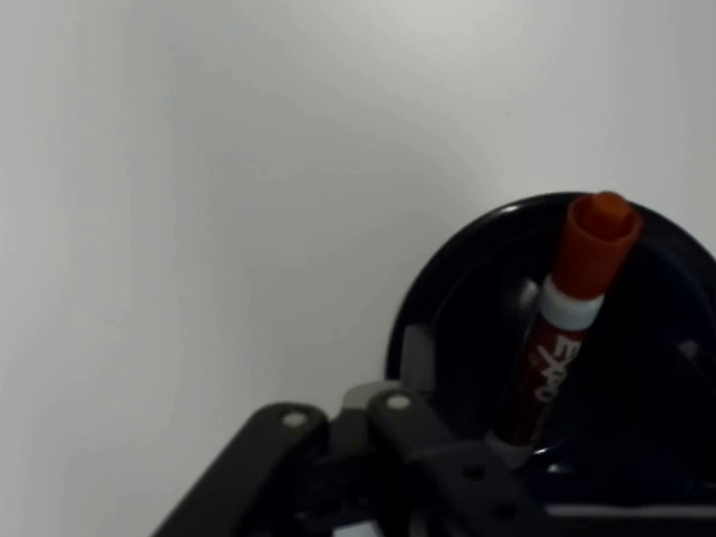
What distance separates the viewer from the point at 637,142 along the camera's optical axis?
0.264 metres

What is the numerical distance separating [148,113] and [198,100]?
0.020 meters

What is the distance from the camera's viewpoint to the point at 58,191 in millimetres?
264

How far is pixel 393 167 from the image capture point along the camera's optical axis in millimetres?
264

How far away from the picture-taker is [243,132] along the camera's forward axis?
10.42 inches

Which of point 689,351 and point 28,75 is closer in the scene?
point 689,351

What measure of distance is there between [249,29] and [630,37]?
15.5 cm

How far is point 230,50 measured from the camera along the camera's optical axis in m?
0.266

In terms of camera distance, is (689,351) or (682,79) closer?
(689,351)

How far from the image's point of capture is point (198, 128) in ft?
0.869

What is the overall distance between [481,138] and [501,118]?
0.012 metres

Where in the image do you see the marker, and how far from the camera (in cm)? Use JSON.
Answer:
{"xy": [547, 361], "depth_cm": 19.3}

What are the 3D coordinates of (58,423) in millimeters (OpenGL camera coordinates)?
(-113, -59, -261)

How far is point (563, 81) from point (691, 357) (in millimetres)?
159

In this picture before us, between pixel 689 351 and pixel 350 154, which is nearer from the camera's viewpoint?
pixel 689 351

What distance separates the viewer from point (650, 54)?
265 mm

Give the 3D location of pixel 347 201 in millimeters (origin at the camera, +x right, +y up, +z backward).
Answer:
(-4, 26, -263)

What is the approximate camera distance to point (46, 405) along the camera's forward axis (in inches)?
10.29
